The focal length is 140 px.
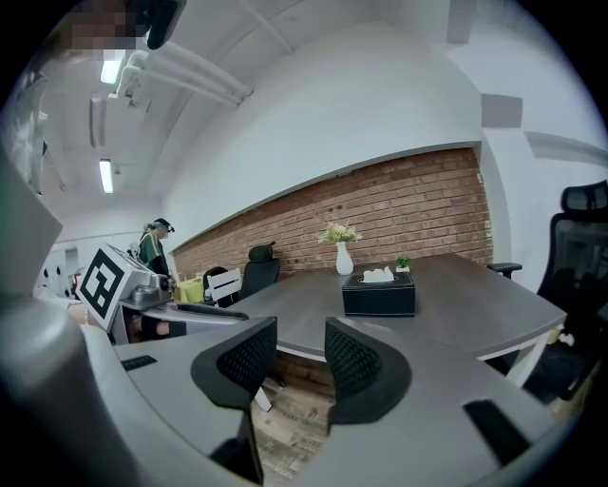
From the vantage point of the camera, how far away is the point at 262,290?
0.862 m

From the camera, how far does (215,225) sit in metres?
1.670

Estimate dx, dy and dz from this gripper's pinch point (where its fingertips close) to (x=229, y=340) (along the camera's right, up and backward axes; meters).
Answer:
(-0.030, 0.005, 0.045)

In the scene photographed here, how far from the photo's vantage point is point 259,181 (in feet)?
3.877

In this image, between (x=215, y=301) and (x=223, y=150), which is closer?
(x=215, y=301)

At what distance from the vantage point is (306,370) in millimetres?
863

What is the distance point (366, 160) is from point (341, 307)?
853 millimetres

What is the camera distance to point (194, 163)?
1.779 metres

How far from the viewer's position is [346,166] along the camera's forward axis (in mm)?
840

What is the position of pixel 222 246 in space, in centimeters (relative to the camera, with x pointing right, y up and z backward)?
(-103.5, -0.7, -175.5)

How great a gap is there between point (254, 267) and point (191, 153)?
7.751 feet

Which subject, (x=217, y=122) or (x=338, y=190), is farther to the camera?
(x=217, y=122)

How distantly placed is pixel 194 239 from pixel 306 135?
94.68 inches

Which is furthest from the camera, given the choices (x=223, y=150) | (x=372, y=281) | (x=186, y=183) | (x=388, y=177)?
(x=186, y=183)

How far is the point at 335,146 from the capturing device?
0.844 m

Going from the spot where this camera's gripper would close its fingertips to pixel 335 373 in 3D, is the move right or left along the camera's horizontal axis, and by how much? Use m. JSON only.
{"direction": "right", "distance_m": 0.030}

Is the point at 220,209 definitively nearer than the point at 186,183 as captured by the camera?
Yes

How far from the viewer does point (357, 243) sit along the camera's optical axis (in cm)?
98.7

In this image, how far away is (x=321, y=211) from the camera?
1086 millimetres

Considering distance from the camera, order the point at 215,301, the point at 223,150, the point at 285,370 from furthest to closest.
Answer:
the point at 223,150 > the point at 215,301 > the point at 285,370

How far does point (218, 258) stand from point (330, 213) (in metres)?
1.627

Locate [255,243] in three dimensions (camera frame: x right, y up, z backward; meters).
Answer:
(-0.483, 0.024, -1.459)

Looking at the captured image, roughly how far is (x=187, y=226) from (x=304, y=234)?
214.0cm

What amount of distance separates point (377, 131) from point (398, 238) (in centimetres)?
70.8

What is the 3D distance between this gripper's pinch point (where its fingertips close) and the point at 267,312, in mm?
511

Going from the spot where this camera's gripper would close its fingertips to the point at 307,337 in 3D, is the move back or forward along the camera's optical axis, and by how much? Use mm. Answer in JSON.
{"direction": "forward", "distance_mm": 248}

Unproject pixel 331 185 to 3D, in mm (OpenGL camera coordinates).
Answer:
(226, 457, -1025)
